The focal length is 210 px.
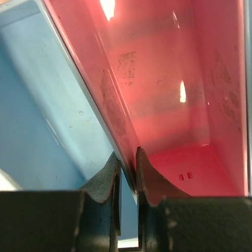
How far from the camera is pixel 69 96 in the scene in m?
0.19

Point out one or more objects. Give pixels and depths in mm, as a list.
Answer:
- pink bin [171, 94]: 177 mm
- light blue bin [19, 105]: 176 mm

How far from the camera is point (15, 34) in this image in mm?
157

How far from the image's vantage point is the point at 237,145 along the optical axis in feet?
0.42

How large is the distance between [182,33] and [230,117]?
7.1 centimetres

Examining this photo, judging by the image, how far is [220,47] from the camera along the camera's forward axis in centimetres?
11.7

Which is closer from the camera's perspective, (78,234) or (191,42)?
(78,234)

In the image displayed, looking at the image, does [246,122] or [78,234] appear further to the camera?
[246,122]

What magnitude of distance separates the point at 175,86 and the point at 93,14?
8.4 centimetres

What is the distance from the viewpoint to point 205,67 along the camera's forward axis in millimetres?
153

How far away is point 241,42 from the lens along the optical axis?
0.10 metres

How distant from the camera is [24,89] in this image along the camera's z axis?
18.1 centimetres

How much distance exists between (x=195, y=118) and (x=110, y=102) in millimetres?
89

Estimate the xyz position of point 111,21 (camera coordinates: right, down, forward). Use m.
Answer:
(-0.010, -0.076, 0.150)

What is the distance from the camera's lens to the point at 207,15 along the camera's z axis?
0.12 meters

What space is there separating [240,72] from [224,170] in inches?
3.83

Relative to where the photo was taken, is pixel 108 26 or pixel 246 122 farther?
pixel 108 26

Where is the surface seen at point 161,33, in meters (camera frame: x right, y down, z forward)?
(0.026, -0.069, 0.152)
